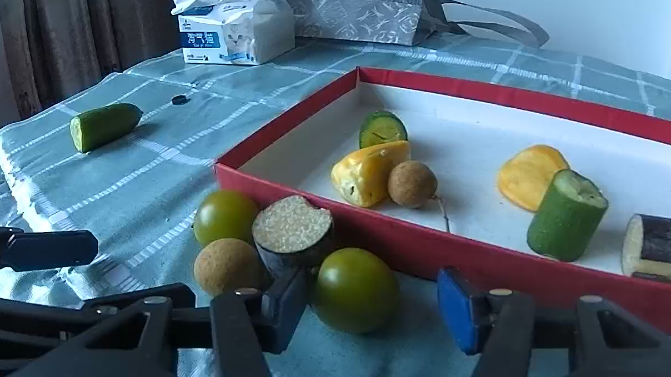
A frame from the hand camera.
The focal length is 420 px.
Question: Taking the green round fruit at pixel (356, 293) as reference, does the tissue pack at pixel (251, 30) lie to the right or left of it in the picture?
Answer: Left.

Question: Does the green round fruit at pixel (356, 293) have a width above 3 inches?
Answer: Nope.

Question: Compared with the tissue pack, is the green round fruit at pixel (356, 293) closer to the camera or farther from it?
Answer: Closer.

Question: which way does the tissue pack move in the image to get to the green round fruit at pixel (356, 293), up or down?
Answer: Down.

